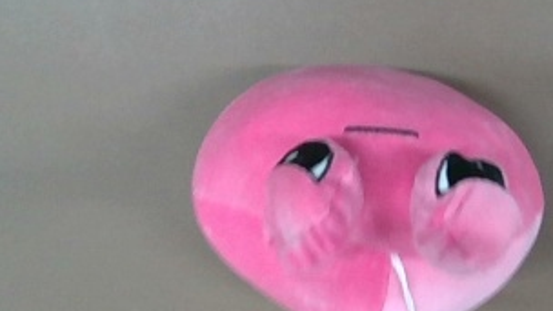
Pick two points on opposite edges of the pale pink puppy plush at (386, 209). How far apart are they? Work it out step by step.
True span ~ 16.9 cm
Edges: (225, 108), (504, 283)
Span in the image = sqrt((504 - 225)**2 + (283 - 108)**2) = 329 px
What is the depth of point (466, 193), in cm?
27.5
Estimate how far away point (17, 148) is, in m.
0.459
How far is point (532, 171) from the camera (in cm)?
38.4
